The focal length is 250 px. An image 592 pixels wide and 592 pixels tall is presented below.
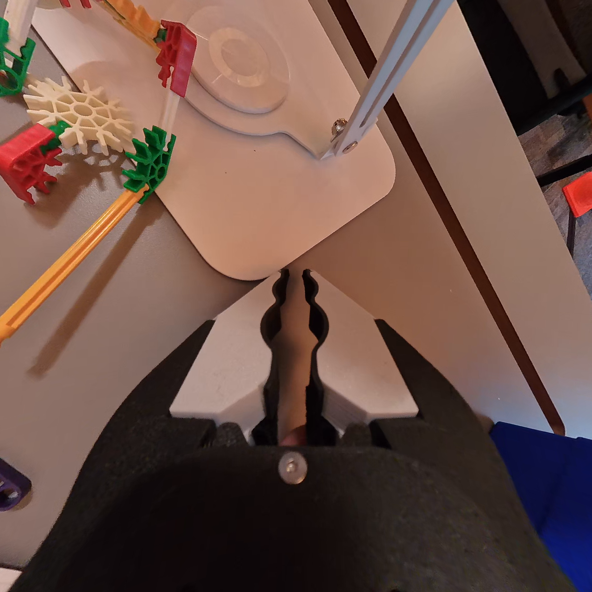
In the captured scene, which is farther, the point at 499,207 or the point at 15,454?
the point at 499,207

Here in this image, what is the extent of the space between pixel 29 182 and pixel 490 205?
0.34m

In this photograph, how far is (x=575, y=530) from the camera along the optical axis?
13.8 cm

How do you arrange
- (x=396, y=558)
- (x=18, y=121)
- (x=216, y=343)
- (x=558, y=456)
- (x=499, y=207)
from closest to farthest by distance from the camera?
(x=396, y=558)
(x=216, y=343)
(x=18, y=121)
(x=558, y=456)
(x=499, y=207)

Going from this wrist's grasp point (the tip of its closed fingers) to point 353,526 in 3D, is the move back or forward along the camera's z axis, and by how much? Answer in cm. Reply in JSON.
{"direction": "back", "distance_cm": 11.0}

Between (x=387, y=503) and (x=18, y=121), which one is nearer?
(x=387, y=503)

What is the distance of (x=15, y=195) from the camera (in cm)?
11.0

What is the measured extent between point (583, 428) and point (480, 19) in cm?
117.2

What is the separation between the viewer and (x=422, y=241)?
20.7cm

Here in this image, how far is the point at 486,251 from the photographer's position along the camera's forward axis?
0.24m

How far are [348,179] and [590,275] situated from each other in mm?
3220

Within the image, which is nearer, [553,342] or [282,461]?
[282,461]

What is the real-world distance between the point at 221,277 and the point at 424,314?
159 millimetres

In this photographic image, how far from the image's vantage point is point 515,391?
235 millimetres

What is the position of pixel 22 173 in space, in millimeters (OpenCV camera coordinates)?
(-108, -48, 98)

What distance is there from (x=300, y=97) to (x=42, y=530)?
26.0 cm

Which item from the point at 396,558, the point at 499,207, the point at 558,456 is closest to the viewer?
the point at 396,558

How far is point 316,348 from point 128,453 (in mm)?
58

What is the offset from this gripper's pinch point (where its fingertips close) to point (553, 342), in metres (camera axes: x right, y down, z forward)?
(0.279, 0.065, 0.117)

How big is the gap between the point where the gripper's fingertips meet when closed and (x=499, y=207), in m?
0.24

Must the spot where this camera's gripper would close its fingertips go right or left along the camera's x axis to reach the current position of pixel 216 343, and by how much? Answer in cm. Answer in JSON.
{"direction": "left", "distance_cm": 2.7}

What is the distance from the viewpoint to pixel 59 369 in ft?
0.36

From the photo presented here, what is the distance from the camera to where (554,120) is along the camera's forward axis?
2195 mm

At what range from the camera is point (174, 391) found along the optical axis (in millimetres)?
68

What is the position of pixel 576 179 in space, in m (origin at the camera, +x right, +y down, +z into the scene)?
(2.530, -1.051, 2.243)

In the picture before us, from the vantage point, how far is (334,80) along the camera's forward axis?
0.596ft

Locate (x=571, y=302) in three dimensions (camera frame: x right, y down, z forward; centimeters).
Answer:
(32.5, 0.8, 29.2)
